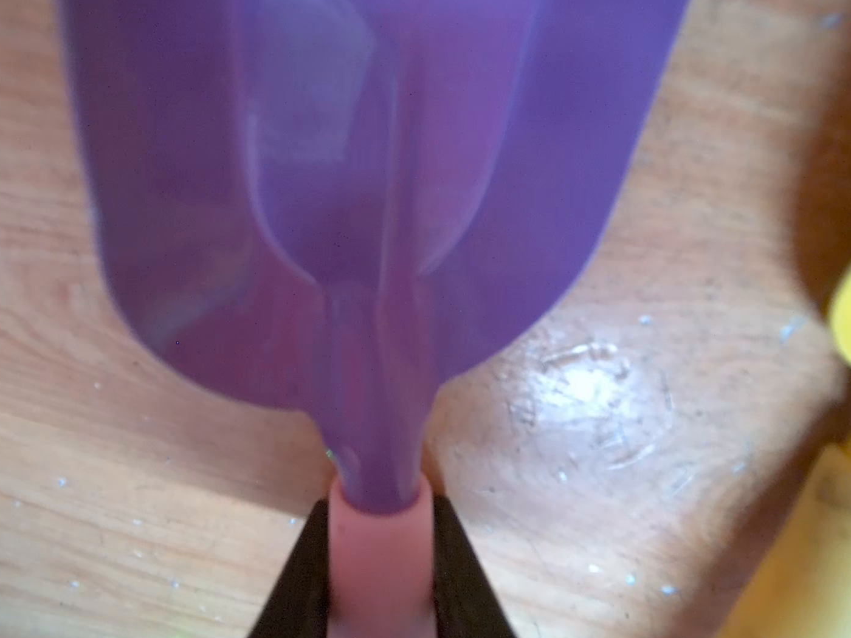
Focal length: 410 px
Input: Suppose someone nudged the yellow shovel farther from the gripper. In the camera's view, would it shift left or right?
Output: right
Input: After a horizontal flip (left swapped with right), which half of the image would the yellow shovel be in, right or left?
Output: left
